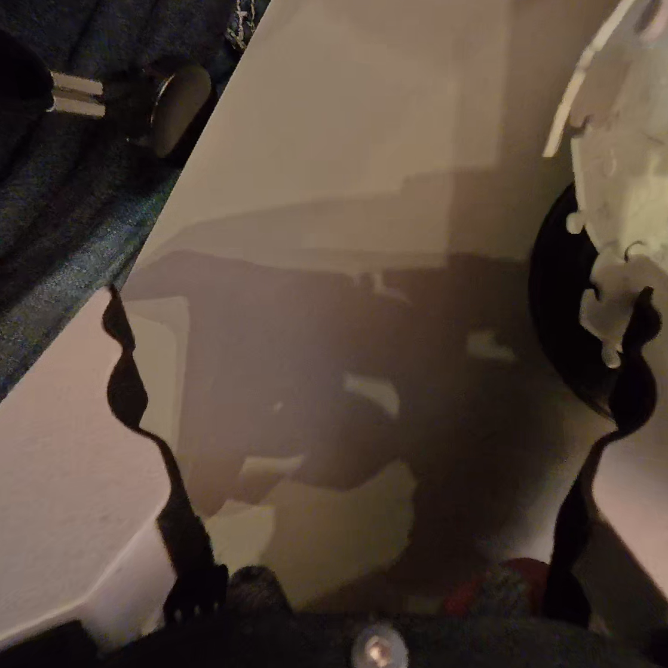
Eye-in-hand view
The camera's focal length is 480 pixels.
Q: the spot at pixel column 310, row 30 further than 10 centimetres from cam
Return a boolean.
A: true
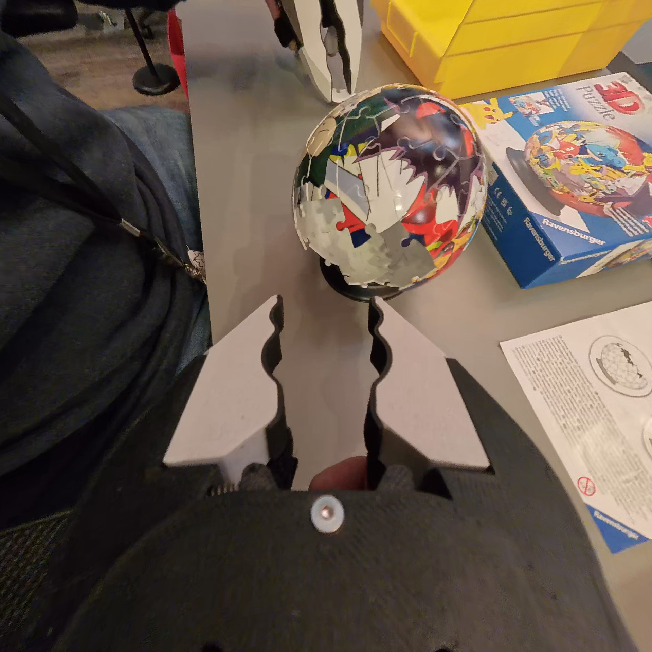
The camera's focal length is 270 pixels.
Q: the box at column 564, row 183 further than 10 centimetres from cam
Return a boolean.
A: true
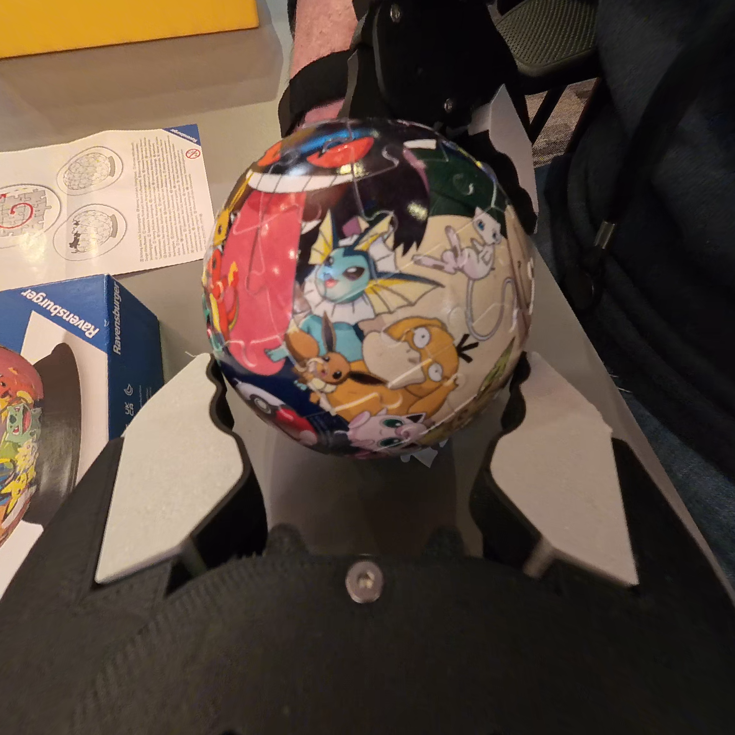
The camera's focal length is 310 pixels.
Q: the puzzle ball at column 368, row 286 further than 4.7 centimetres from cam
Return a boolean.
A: true
